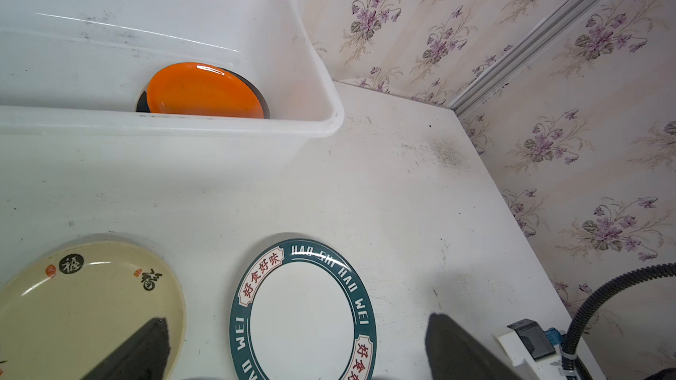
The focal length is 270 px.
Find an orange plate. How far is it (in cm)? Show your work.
Position in the image: (192, 87)
Endpoints: (148, 86), (252, 91)
Apparent size = √((252 − 148)² + (91 − 86)²) = 104 px
True size ≈ 13.8 cm
Distance from the camera = focal length × true size / apparent size = 270 × 13.8 / 104 = 35.8 cm
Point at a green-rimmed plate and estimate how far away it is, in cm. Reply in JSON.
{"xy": [303, 326], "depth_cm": 31.2}
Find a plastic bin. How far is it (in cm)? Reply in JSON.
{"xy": [55, 28], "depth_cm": 36.0}
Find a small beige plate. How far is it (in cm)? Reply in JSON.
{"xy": [68, 310], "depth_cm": 23.3}
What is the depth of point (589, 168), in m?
0.583
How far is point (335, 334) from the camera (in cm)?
32.1
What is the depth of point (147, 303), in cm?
25.9
